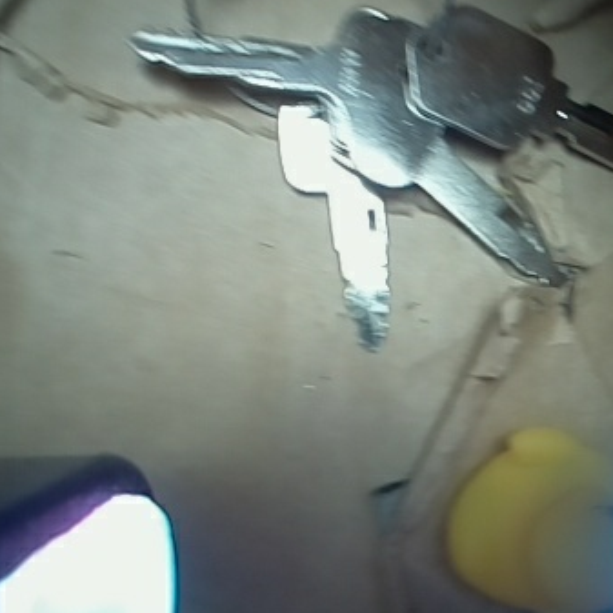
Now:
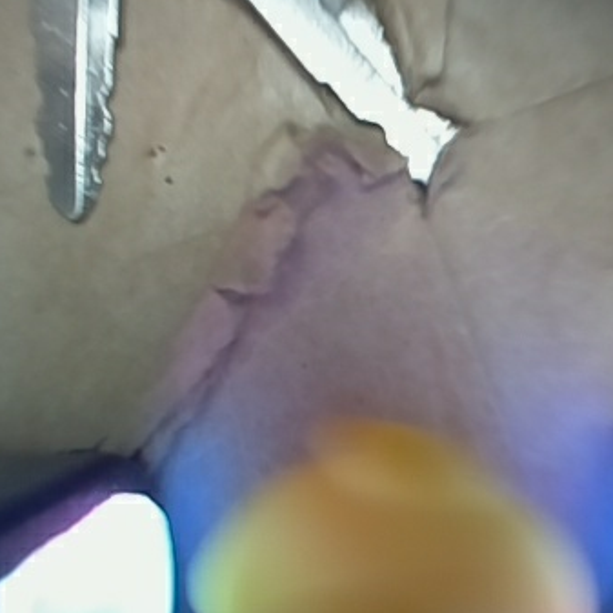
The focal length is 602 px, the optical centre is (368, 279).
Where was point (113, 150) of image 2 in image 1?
[390, 308]
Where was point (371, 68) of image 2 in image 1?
[526, 244]
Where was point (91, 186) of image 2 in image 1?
[380, 329]
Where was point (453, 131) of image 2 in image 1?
[578, 273]
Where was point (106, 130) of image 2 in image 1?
[386, 297]
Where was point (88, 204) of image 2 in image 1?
[379, 340]
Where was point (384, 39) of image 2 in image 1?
[533, 228]
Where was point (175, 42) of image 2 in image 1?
[416, 245]
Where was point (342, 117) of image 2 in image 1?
[516, 273]
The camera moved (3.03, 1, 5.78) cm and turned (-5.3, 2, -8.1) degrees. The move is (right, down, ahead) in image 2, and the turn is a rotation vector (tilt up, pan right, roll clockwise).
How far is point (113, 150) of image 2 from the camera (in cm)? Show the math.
In image 1: (390, 308)
Lens distortion: small
Without the rotation = (390, 308) rotated by (5.3, -2, 8.1) degrees = (369, 254)
Shift in x = 369 - 113 = 256 px
Pixels from centre = 369 - 368 = 1 px
Depth = (focal length · move right - pixels from centre · move ahead) / shift = (602 · 3.03 - 1 · 5.78) / 256 = (1824.06 - 5.78) / 256 = 1818.28 / 256 = 7.1 cm
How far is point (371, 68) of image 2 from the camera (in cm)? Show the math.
In image 1: (526, 244)
Lens distortion: small
Without the rotation = (526, 244) rotated by (5.3, -2, 8.1) degrees = (512, 210)
Shift in y = 210 - 68 = 142 px
Pixels from centre = 210 - 279 = -69 px
Depth = (focal length · move down - pixels from centre · move ahead) / shift = (602 · 1 - (-69) · 5.78) / 142 = (602 - (-398.82)) / 142 = 1000.82 / 142 = 7.0 cm
